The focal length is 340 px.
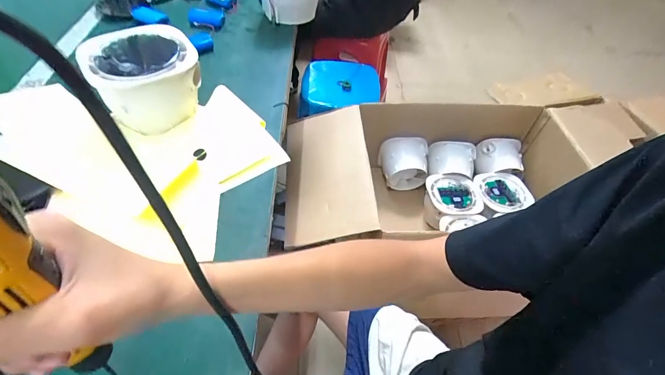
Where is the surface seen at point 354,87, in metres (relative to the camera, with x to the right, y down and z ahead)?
(0.078, -0.364, 1.249)

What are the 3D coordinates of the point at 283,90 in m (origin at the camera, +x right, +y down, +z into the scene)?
(-0.084, -0.166, 0.594)

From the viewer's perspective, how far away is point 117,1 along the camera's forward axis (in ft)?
2.375

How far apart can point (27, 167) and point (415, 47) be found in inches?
92.93

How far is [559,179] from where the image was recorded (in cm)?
98.6

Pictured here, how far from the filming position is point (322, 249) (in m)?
0.323

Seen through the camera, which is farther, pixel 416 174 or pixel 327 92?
pixel 327 92

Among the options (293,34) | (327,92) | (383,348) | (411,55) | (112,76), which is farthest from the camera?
(411,55)

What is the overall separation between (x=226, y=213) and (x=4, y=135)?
0.298 m

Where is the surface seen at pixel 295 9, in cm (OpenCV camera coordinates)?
(-7.6, -36.4, 70.5)

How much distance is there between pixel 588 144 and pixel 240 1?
4.195 ft

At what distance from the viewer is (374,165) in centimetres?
110.2

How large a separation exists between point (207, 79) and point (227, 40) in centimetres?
12.3

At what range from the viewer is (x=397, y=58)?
2095 millimetres

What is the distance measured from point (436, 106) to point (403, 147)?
0.479ft

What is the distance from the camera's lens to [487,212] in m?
0.894

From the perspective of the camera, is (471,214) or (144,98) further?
(471,214)

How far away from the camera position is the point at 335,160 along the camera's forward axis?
764 mm

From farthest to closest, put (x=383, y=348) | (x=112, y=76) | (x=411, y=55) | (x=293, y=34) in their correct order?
1. (x=411, y=55)
2. (x=293, y=34)
3. (x=383, y=348)
4. (x=112, y=76)

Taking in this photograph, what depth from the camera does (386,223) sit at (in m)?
1.002

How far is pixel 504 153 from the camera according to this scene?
101.2 cm

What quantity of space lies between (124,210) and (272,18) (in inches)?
18.56

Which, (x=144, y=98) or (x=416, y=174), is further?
(x=416, y=174)
